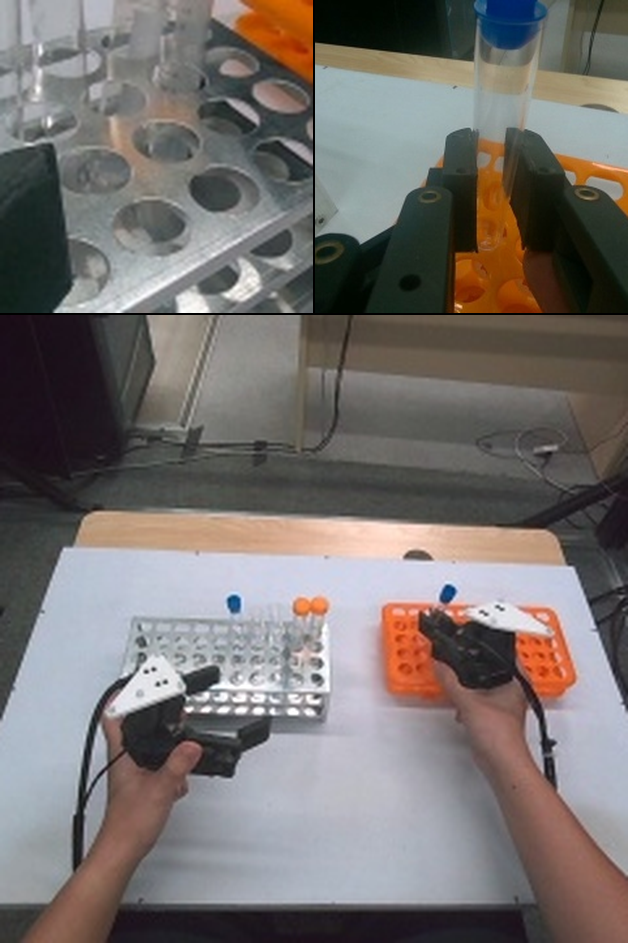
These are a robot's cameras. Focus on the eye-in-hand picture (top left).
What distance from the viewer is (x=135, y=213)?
6.31 inches

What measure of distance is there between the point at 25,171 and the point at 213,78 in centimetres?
13.5

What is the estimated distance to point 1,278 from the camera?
0.254 ft

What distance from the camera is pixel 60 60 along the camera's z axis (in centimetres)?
20.8

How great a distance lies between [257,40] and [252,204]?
19.7cm

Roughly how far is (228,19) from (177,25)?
0.189 m

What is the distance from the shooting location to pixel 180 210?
0.162 m

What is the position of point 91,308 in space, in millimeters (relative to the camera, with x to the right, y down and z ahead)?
(-12, 31, 140)

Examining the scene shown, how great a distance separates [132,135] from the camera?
0.184 metres

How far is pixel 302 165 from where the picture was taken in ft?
0.595

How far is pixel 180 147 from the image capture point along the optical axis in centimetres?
18.2

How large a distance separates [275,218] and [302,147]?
3.3cm

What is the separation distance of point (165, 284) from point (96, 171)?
39 mm

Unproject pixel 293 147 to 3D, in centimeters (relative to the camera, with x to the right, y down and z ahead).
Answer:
(4.0, -0.3, 18.7)

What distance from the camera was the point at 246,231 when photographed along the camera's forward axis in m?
0.160

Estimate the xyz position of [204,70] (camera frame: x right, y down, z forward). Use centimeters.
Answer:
(1.6, -2.8, 21.4)

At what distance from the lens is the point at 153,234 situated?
157mm
